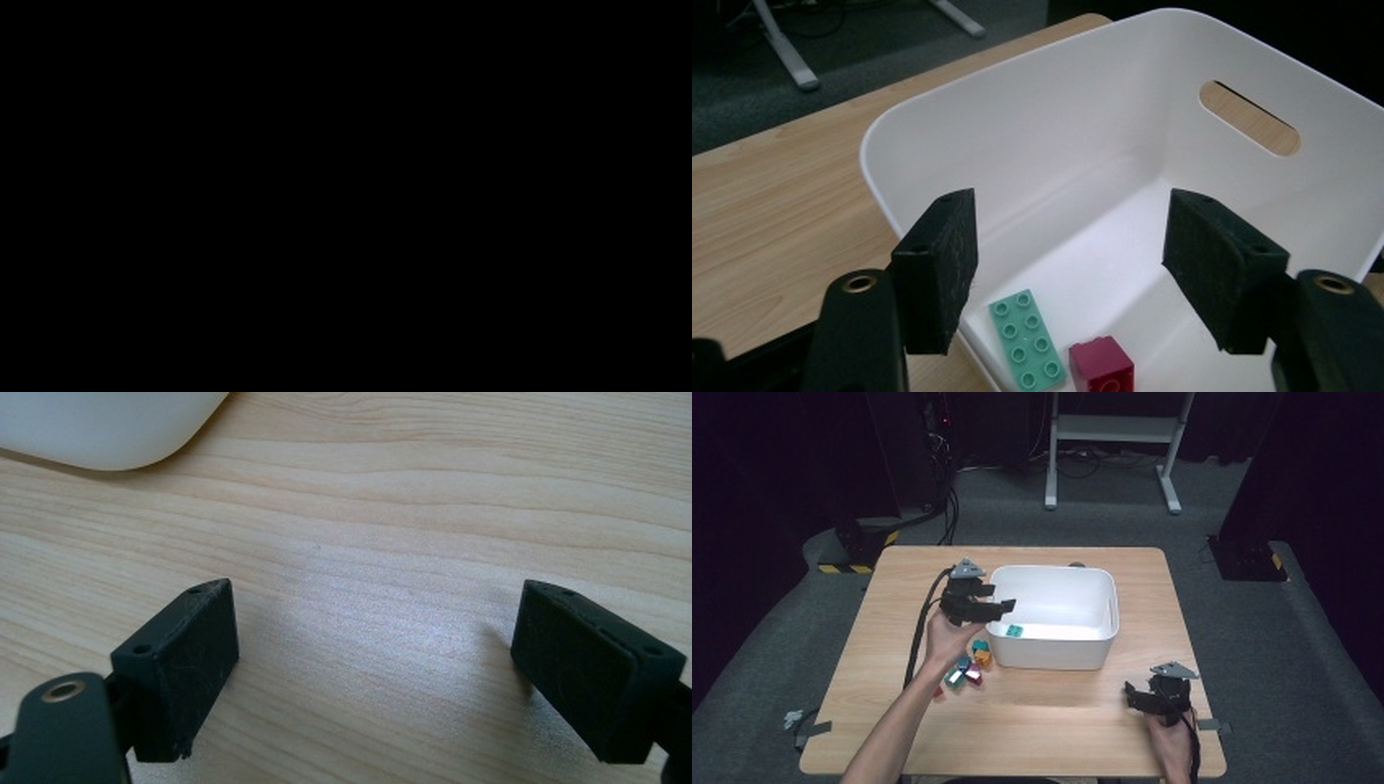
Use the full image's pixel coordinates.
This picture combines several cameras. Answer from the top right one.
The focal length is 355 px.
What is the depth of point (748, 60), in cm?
137.8
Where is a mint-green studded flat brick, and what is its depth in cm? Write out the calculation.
Position in the image: (1027, 339)
Edge pixels: (1004, 352), (1048, 334)
Span in pixels = √((1048 − 1004)² + (352 − 334)²) = 48 px
Physical span ≈ 3.1 cm
Distance from the camera = focal length × physical span / span in pixels = 355 × 3.1 / 48 = 22.9 cm
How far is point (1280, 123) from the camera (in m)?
0.428
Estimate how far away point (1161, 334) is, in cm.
25.4
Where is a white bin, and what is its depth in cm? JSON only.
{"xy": [937, 123], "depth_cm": 18.3}
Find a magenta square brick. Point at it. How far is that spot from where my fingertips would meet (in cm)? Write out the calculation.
Where the fingertips would meet: pixel (1068, 220), depth ≈ 11.4 cm
Magenta square brick: pixel (1102, 368), depth ≈ 21.2 cm
Ahead = object depth − fingertip depth = 21.2 − 11.4 = 9.8 cm
Right of the fingertips ≈ 2.9 cm
Down from the fingertips ≈ 9.6 cm
Distance = √(ahead² + right² + down²) = √(9.8² + 2.9² + 9.6²) = 14.0 cm
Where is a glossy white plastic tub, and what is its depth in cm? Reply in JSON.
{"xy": [1084, 139], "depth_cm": 30.3}
